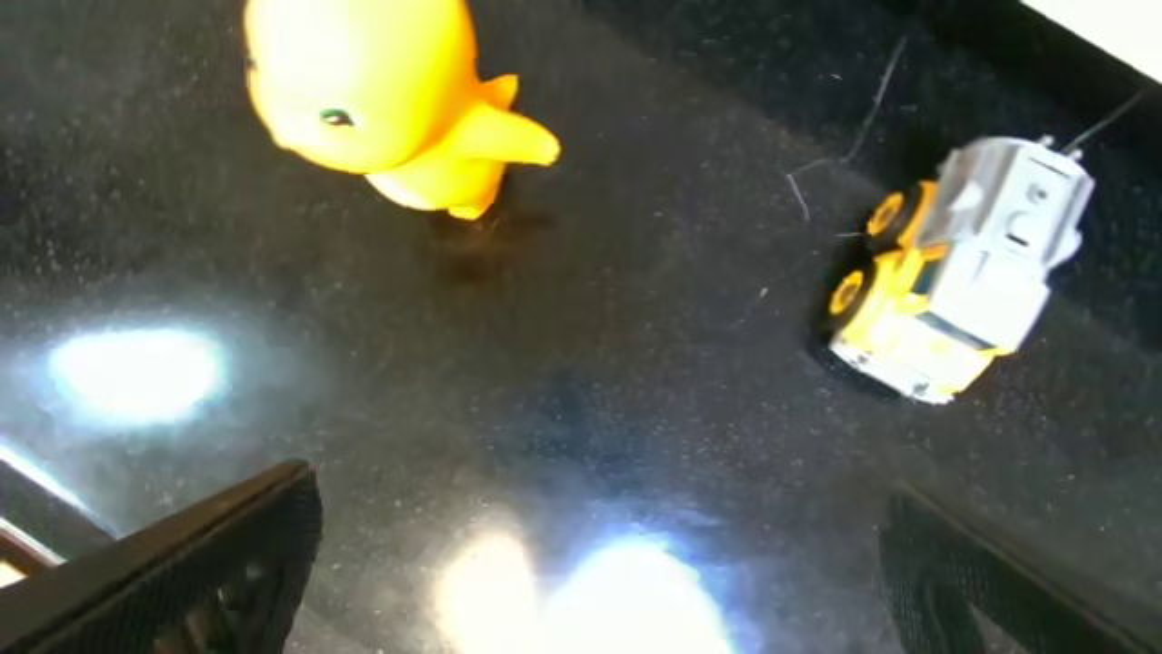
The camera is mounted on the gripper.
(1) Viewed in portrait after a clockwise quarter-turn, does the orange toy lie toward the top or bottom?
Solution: top
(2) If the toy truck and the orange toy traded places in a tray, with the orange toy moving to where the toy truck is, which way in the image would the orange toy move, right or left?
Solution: right
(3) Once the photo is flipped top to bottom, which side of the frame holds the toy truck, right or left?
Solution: right
